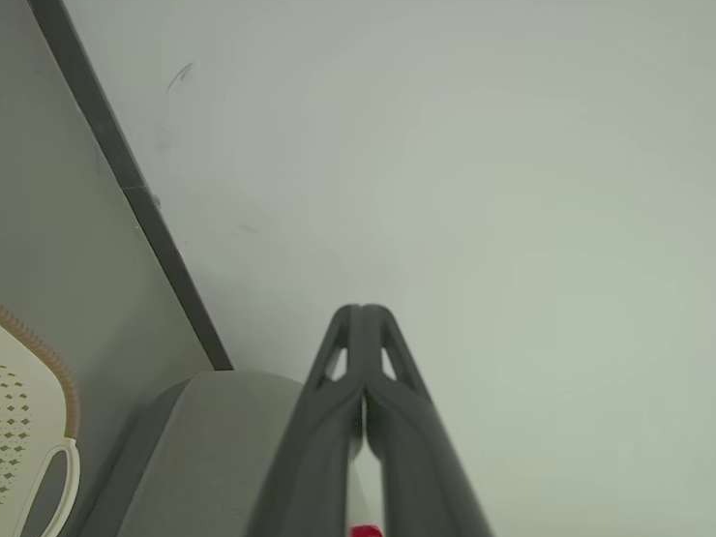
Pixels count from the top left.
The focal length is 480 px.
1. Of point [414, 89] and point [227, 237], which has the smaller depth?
point [414, 89]
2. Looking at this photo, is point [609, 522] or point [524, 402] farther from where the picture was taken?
point [609, 522]
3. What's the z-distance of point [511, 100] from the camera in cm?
67.4
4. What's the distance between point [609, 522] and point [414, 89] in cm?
127.5
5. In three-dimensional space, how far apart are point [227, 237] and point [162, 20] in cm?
36.8
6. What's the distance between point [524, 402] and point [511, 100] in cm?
66.5
